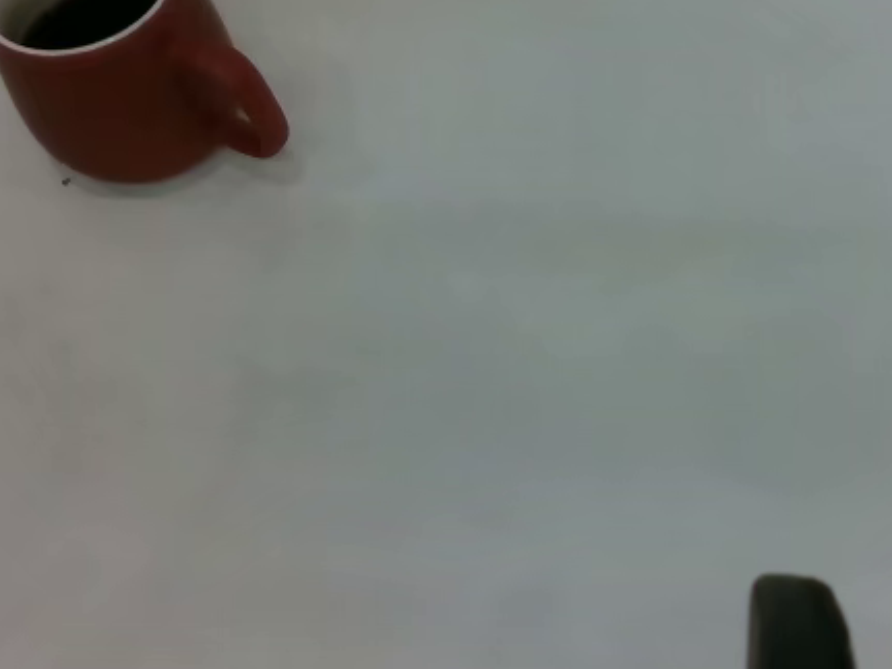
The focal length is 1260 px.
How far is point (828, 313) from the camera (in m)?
0.54
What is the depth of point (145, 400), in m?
0.53
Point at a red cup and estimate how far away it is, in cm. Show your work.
Location: (106, 100)
Edges: (25, 124), (213, 3)
Apparent size = √((213 - 25)² + (124 - 3)²) = 224 px
Physical size ≈ 9.7 cm
Depth = focal length · physical size / apparent size = 1260 · 9.7 / 224 = 54.6 cm
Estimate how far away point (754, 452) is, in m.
0.51
